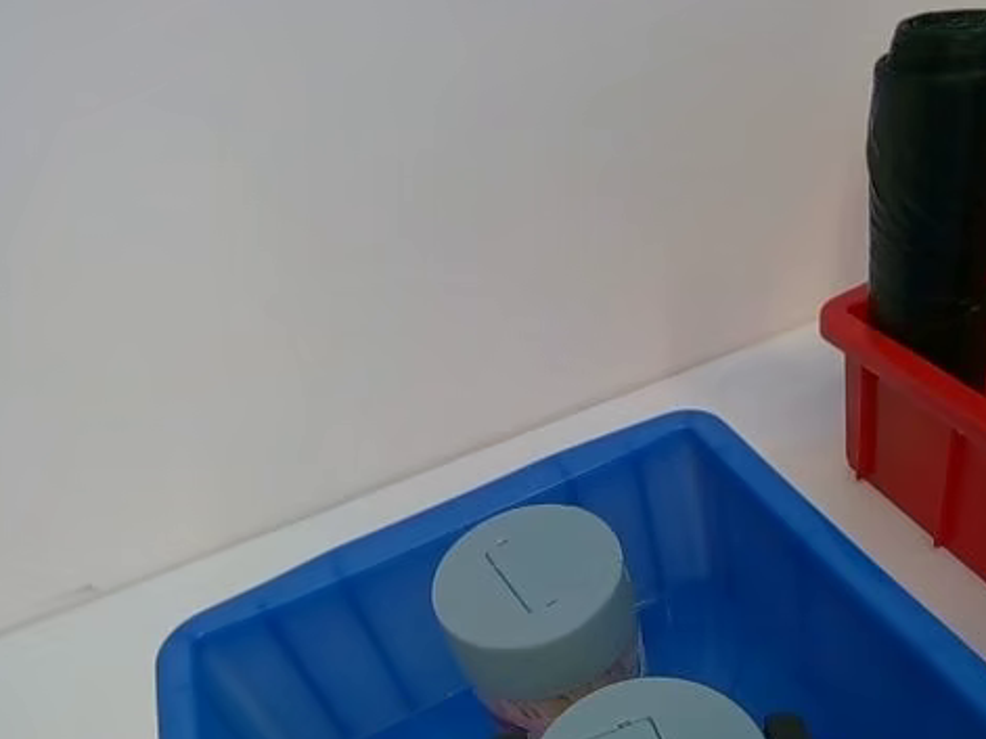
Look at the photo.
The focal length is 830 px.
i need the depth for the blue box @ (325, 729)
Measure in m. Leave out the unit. 0.26
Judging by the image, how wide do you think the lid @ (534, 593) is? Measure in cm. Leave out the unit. 4
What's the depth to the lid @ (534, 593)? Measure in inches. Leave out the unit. 7
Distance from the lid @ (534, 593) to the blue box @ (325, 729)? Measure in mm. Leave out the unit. 113
